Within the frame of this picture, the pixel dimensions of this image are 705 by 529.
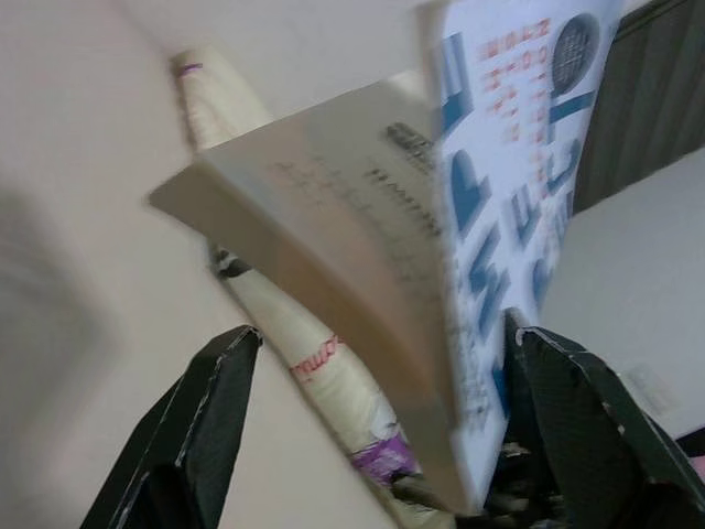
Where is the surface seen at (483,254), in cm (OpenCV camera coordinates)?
(3.8, -0.3, 13.2)

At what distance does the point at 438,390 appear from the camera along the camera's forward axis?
0.109 metres

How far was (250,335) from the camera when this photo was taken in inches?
4.24

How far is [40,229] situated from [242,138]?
270mm

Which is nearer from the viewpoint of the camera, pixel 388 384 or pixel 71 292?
pixel 388 384

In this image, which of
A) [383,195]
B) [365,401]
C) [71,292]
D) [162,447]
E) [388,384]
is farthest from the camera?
[365,401]

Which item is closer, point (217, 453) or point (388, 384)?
point (217, 453)

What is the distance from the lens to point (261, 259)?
13.2cm

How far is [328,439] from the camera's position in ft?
2.384

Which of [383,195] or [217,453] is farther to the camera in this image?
[383,195]

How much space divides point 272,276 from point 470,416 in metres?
0.067

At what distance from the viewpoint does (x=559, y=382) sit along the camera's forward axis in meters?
0.091

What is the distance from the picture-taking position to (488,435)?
0.129 metres

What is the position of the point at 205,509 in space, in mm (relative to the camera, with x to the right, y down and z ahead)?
(-25, 41, 76)

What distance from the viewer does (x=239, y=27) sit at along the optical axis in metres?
0.843

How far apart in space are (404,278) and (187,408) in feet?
0.218

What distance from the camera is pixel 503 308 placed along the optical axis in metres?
0.152

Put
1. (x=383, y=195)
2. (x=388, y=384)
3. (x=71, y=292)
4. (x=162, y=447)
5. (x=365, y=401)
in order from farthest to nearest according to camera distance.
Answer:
(x=365, y=401) → (x=71, y=292) → (x=383, y=195) → (x=388, y=384) → (x=162, y=447)

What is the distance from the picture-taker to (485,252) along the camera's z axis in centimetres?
13.4

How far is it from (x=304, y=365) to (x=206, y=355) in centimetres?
59.4

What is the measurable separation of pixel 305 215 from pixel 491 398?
3.01 inches

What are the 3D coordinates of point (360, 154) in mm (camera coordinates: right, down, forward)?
(3, -40, 165)

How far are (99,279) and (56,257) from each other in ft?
0.124
